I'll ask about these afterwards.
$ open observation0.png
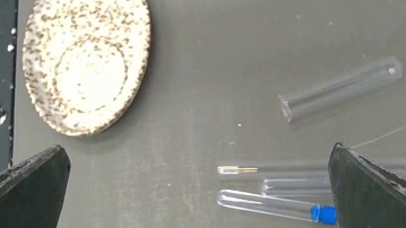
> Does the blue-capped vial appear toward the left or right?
right
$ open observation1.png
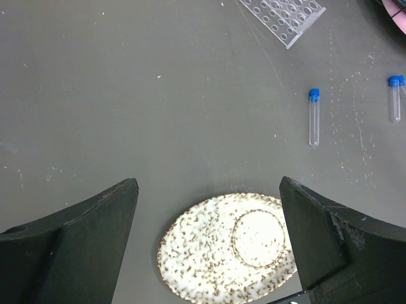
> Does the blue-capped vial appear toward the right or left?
right
